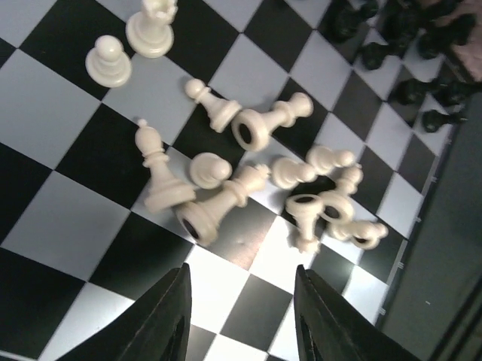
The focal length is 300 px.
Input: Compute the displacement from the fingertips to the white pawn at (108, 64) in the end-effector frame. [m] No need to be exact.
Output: left 0.05, up 0.06 and forward 0.04
